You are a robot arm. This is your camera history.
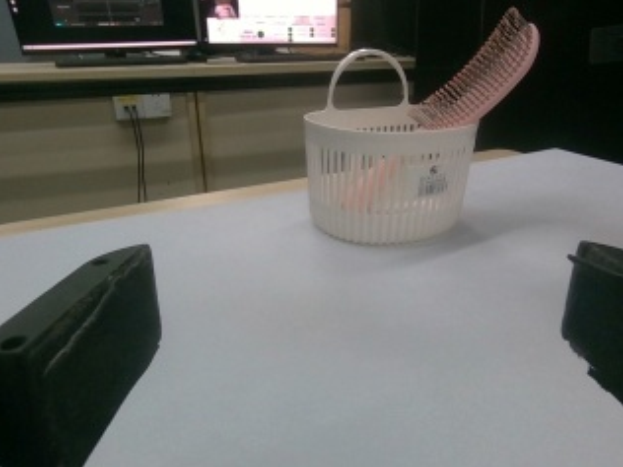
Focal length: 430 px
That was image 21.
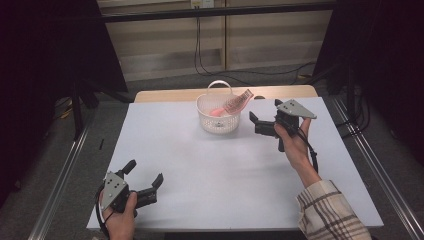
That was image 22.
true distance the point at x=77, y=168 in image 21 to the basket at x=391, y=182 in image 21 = 130 centimetres.
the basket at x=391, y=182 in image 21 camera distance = 35 centimetres.
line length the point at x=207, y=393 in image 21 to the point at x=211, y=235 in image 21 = 19 centimetres.
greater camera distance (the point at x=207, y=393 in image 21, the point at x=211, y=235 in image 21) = The point at x=211, y=235 in image 21.
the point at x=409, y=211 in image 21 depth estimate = 36 centimetres.
